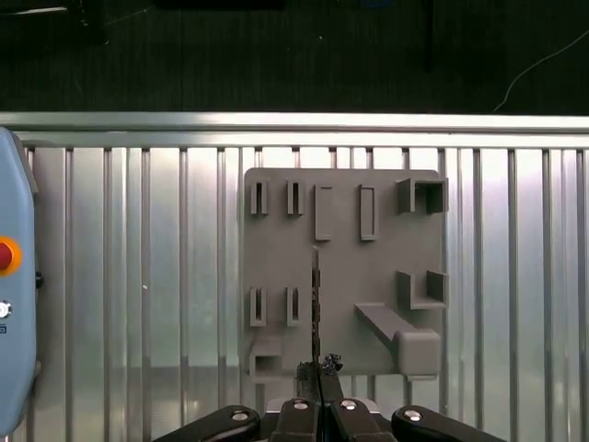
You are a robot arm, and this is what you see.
Find the grey moulded plate and give the pixel. column 359, row 267
